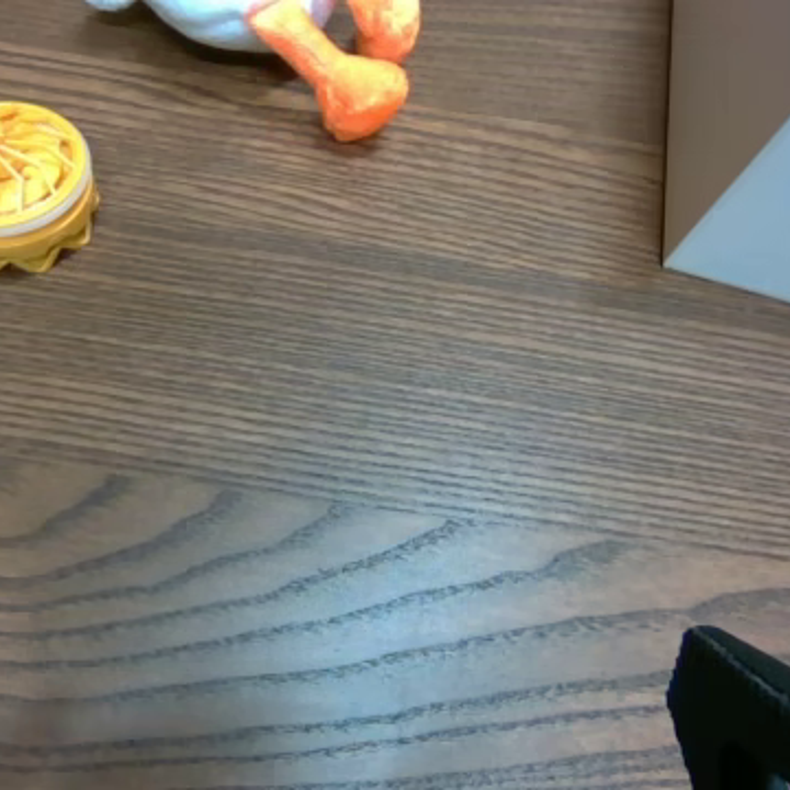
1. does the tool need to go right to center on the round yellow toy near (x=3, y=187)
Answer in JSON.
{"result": false}
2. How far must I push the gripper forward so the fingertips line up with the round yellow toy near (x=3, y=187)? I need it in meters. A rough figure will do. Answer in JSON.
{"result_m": 0.14}
